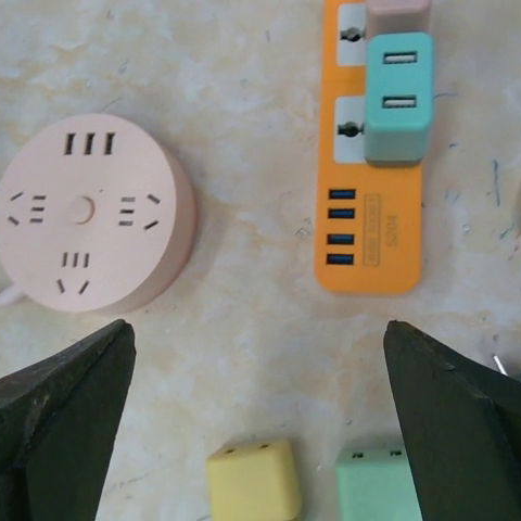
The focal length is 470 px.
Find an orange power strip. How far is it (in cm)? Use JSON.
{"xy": [368, 198], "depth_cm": 21.9}
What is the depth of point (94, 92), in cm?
28.9
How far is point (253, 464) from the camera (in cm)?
21.9
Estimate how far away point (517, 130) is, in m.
0.241
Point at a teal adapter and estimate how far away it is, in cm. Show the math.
Location: (401, 51)
Edge pixels: (396, 165), (401, 34)
Span in the image = √((401 - 396)² + (165 - 34)²) = 131 px
Real span ≈ 5.2 cm
Depth = focal length × real span / span in the image = 470 × 5.2 / 131 = 18.7 cm
